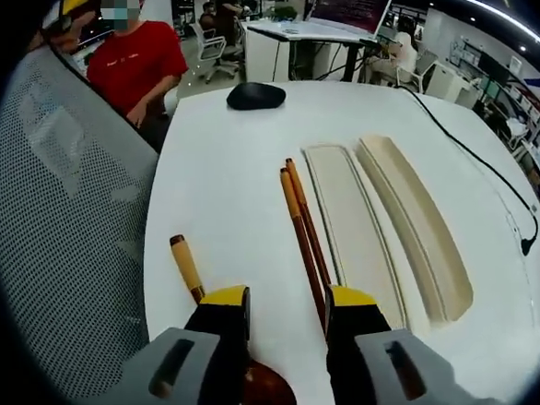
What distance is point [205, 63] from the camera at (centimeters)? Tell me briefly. The camera is separated from point [205, 63] by 277.4 cm.
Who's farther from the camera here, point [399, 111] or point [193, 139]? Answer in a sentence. Of point [399, 111] and point [193, 139], the one with the larger depth is point [399, 111].
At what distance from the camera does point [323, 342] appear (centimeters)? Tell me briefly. The scene depth at point [323, 342] is 11.8 cm.
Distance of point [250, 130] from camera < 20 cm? No
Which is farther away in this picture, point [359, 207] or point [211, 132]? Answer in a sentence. Between point [359, 207] and point [211, 132], the object deeper in the scene is point [211, 132].
